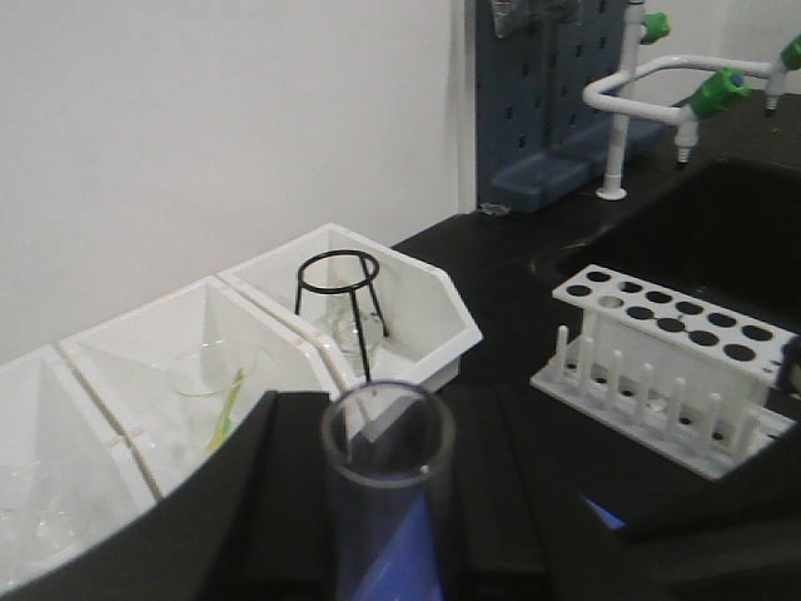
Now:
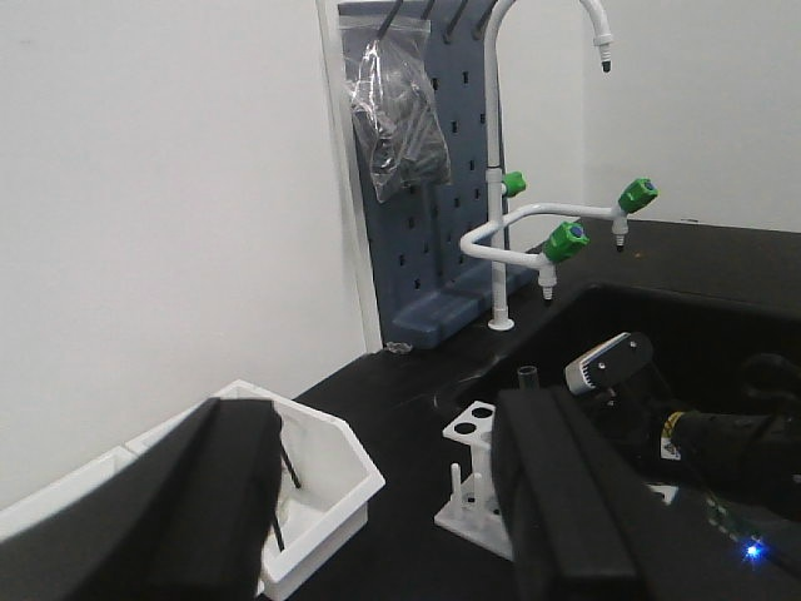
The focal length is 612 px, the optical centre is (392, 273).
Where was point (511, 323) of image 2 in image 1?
[622, 193]
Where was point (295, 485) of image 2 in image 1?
[384, 333]
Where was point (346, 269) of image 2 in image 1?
[447, 117]
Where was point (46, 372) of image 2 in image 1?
[140, 191]
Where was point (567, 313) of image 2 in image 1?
[688, 188]
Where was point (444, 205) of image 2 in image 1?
[565, 53]
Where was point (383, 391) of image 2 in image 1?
[477, 251]
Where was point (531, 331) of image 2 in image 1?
[648, 200]
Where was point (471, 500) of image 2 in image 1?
[571, 366]
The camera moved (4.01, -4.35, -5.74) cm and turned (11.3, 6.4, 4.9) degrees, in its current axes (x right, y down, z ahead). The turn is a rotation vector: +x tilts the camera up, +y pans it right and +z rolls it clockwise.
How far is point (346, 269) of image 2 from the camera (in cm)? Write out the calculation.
In image 1: (447, 117)
Lens distortion: small
With the camera's turn undone = (447, 117) rotated by (-11.3, -6.4, -4.9) degrees = (370, 240)
Parallax in y = 240 - 269 = -29 px
Pixels from centre = 240 - 273 = -33 px
Depth = (focal length × move down - pixels from centre × move ahead) / parallax = (612 × (-4.35) - (-33) × (-5.74)) / (-29) = (-2662.2 - 189.42) / (-29) = -2851.62 / (-29) = 98.3 cm
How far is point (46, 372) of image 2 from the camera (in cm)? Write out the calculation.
In image 1: (140, 191)
Lens distortion: small
With the camera's turn undone = (140, 191) rotated by (-11.3, -6.4, -4.9) degrees = (56, 337)
Parallax in y = 337 - 372 = -35 px
Pixels from centre = 337 - 273 = 64 px
Depth = (focal length × move down - pixels from centre × move ahead) / parallax = (612 × (-4.35) - 64 × (-5.74)) / (-35) = (-2662.2 - (-367.36)) / (-35) = -2294.84 / (-35) = 65.6 cm
